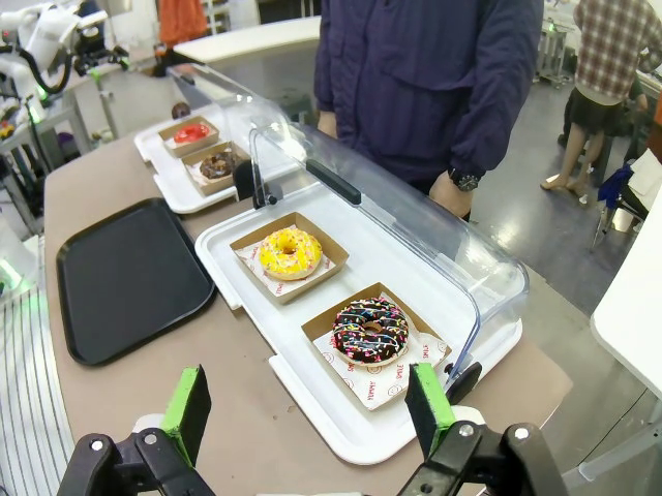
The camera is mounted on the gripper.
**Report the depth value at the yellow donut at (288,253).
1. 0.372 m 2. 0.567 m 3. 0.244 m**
2

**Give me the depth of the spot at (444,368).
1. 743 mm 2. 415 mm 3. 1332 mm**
2

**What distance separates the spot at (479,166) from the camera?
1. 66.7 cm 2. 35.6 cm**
1

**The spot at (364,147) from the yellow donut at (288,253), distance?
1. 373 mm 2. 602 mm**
1

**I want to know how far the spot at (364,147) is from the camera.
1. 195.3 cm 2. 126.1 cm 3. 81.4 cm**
3

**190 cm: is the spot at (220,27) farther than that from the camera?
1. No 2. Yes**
2

